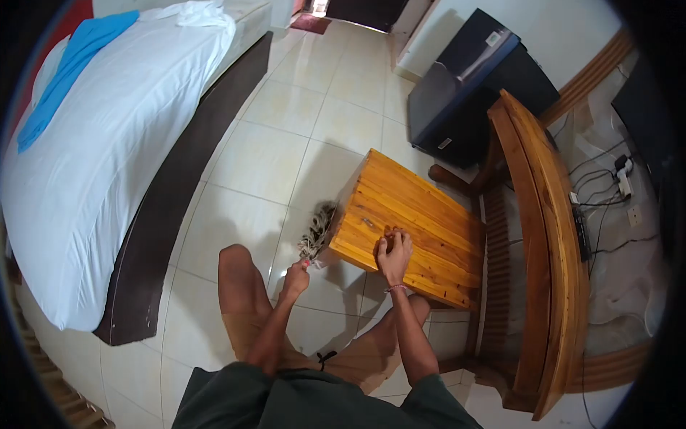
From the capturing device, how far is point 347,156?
3.780 feet

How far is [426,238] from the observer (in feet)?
2.241

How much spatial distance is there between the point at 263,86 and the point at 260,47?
28.7 centimetres

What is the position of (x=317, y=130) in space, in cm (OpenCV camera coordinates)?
(-13.9, -46.3, 115.6)

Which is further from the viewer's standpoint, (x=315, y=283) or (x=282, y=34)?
(x=282, y=34)

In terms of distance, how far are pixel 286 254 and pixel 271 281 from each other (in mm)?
128

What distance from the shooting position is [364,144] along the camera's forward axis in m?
1.211

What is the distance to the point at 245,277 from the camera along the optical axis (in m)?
0.540

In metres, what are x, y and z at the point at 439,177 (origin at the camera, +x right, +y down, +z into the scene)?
(0.613, -0.234, 1.300)

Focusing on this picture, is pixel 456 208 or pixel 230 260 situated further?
pixel 456 208

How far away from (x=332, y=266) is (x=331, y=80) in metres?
1.266

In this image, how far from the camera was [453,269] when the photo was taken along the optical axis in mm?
669

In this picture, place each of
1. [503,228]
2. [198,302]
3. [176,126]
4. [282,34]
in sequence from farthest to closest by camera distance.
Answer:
[282,34] → [503,228] → [198,302] → [176,126]

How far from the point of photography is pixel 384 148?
1228 millimetres

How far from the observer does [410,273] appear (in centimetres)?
62.0

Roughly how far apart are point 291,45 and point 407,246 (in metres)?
1.757

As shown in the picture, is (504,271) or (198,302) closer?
(198,302)

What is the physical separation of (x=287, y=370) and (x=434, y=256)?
543 millimetres

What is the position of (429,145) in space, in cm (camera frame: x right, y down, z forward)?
(54.7, -43.1, 128.0)

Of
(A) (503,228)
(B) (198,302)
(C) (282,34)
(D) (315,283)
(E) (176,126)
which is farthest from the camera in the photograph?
(C) (282,34)

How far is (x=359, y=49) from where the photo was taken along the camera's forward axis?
69.37 inches

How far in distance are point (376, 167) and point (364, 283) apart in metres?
0.514

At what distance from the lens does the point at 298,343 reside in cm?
78.1
